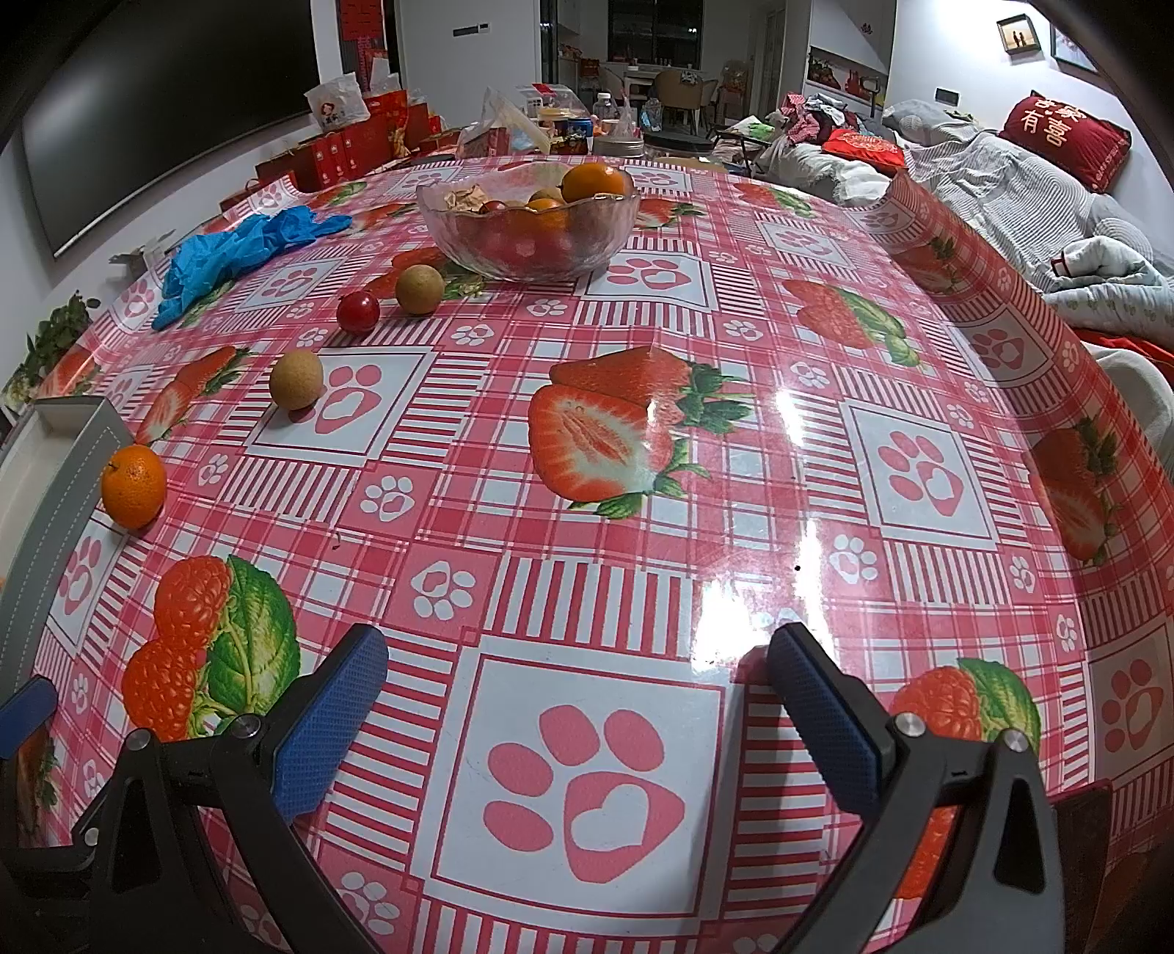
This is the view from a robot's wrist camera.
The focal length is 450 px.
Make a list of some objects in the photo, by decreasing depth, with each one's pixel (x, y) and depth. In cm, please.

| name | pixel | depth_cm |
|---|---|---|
| red gift box | [447, 139] | 193.0 |
| white plastic bag | [502, 128] | 52.2 |
| clear glass bowl | [576, 238] | 19.7 |
| red cherry | [357, 312] | 18.8 |

